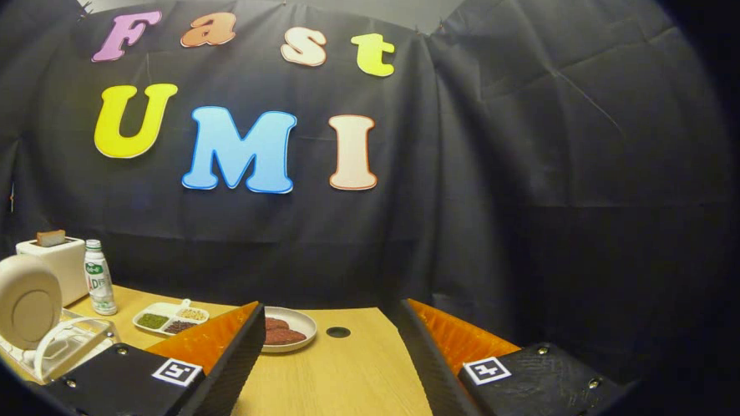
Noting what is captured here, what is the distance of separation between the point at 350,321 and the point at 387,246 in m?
0.405

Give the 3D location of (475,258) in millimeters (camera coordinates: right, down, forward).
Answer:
(344, 187, 828)

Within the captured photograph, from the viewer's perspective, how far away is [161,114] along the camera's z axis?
66.8 cm

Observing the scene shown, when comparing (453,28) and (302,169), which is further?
(453,28)

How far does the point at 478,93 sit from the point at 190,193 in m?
1.052

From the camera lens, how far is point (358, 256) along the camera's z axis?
903mm

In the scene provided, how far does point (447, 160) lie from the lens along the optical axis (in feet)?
3.300

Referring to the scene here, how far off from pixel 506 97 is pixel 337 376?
0.951 metres

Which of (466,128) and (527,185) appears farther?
(466,128)

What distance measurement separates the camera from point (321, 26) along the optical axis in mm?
938

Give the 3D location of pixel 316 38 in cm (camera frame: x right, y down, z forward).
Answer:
(-19.8, -81.5, 92.1)

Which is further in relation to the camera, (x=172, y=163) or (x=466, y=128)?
(x=466, y=128)

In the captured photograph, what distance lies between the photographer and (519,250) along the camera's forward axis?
2.308ft

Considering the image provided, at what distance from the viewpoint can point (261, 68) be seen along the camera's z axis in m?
0.822

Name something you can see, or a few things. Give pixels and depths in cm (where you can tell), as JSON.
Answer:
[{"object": "white divided dish", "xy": [170, 318], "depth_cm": 40.7}, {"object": "dish rack", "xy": [46, 346]}, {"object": "small bottle", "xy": [99, 277]}, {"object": "round white dish", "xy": [296, 323], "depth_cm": 50.6}, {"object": "white toaster", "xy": [55, 264]}, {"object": "wooden table", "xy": [330, 413]}]

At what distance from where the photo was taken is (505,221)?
76.2 centimetres

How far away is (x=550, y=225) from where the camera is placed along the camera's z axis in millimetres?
611

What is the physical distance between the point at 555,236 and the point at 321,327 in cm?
62.6
